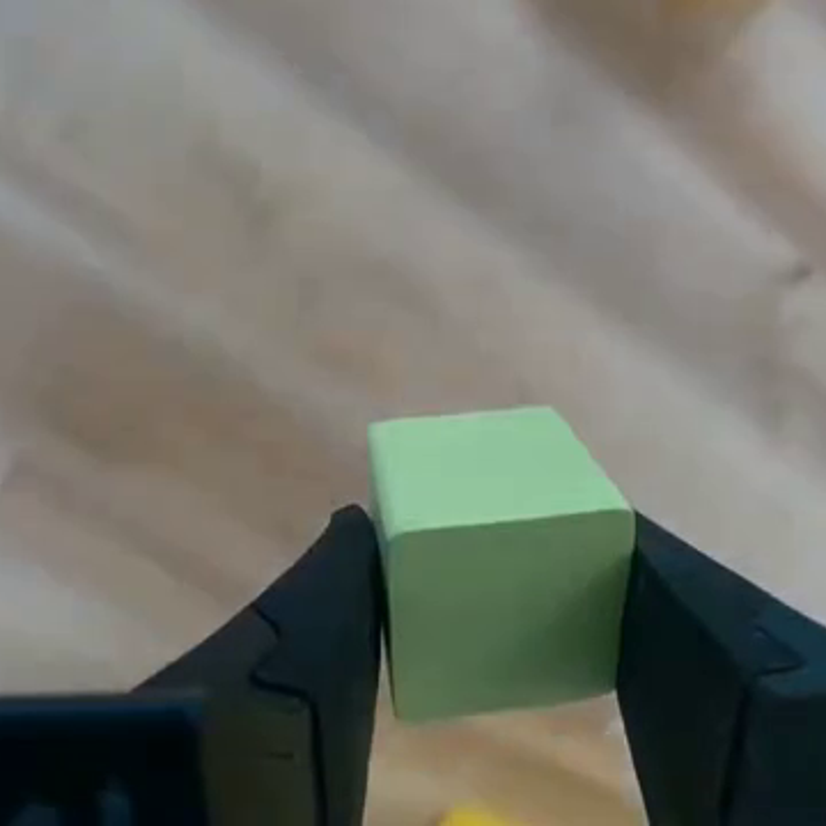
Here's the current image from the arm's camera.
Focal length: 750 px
depth reading for the yellow-green block: 8.5cm
width of the yellow-green block in scene: 3.0cm
